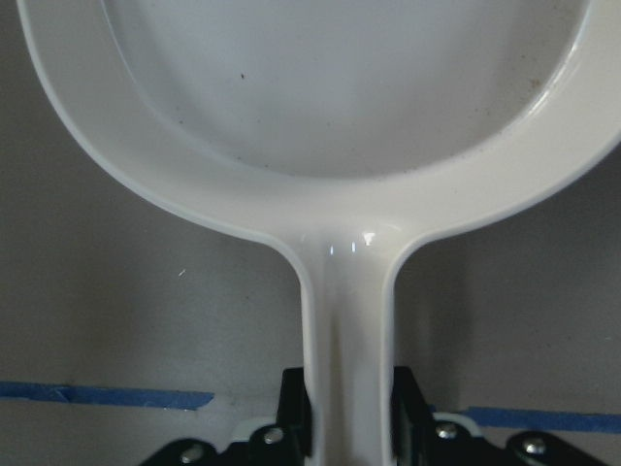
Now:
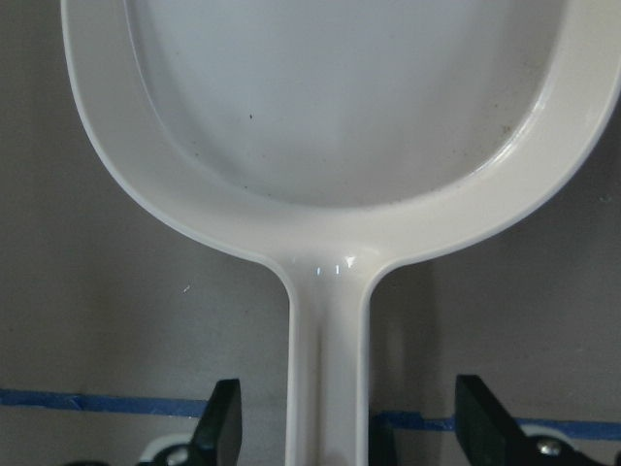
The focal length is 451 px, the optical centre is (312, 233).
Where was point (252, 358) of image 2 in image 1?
[253, 347]
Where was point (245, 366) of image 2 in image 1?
[246, 355]
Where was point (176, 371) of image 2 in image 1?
[170, 361]
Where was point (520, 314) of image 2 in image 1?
[546, 300]
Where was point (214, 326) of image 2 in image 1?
[212, 313]
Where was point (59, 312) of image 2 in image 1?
[42, 297]
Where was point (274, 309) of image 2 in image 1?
[277, 294]
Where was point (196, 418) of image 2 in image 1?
[192, 411]
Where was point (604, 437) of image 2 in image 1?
out of view
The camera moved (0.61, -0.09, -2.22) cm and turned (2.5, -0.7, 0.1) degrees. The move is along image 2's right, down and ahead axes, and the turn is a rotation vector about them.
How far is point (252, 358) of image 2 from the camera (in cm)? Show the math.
Same point in image 1: (253, 347)
Lens distortion: small
Corrected for the turn = (253, 347) rotated by (-2.5, 0.7, -0.1) degrees = (258, 368)
Parallax in y = 368 - 358 = 10 px
Pixels from centre = 368 - 233 = 135 px
Depth = (focal length × move down - pixels from centre × move ahead) / parallax = (451 × (-0.09) - 135 × (-2.22)) / 10 = (-40.59 - (-299.7)) / 10 = 259.11 / 10 = 25.9 cm
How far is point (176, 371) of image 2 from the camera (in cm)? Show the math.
Same point in image 1: (170, 361)
Lens distortion: small
Corrected for the turn = (170, 361) rotated by (-2.5, 0.7, -0.1) degrees = (174, 382)
Parallax in y = 382 - 371 = 11 px
Pixels from centre = 382 - 233 = 149 px
Depth = (focal length × move down - pixels from centre × move ahead) / parallax = (451 × (-0.09) - 149 × (-2.22)) / 11 = (-40.59 - (-330.78)) / 11 = 290.19 / 11 = 26.4 cm
